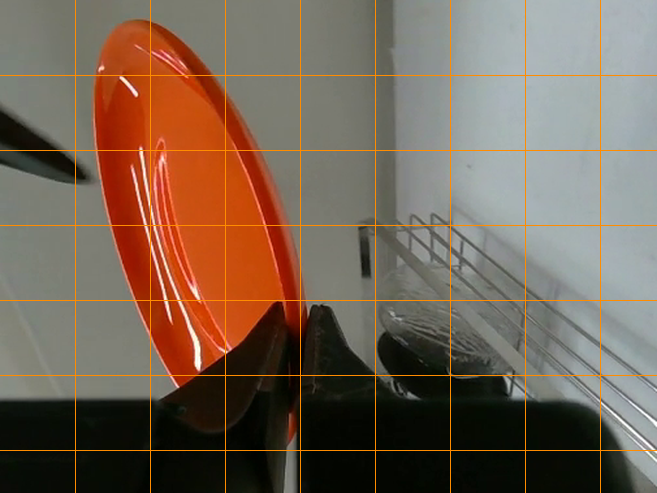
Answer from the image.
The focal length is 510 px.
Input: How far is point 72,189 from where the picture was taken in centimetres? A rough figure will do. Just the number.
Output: 60
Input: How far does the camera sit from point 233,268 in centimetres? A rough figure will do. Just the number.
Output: 18
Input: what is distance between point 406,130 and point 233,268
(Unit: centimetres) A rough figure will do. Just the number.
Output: 53
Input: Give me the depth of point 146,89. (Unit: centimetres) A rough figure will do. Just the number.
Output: 19
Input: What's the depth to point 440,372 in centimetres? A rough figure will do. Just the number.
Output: 52
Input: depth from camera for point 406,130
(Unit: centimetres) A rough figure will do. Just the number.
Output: 67
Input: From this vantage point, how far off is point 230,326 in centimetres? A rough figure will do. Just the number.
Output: 20
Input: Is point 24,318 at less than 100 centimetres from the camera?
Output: Yes.
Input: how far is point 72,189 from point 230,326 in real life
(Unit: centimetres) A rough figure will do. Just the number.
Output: 49
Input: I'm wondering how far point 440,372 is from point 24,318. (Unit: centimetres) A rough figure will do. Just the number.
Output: 53
